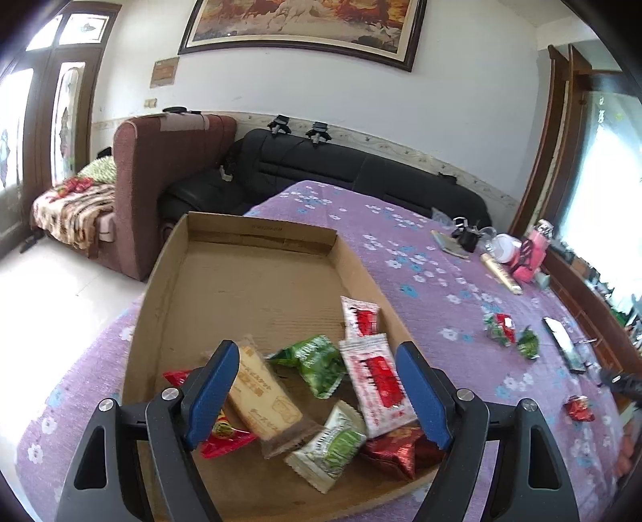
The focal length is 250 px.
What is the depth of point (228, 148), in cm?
150.3
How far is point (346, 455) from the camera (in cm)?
11.6
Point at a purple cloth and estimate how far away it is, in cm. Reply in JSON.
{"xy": [442, 296], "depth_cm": 34.3}
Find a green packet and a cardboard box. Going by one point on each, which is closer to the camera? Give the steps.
Green packet: pixel (317, 359), depth ≈ 15.6 cm
Cardboard box: pixel (226, 276), depth ≈ 24.8 cm
Comparison: 15.6 < 24.8
Closer to the camera: green packet
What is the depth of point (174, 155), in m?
1.031
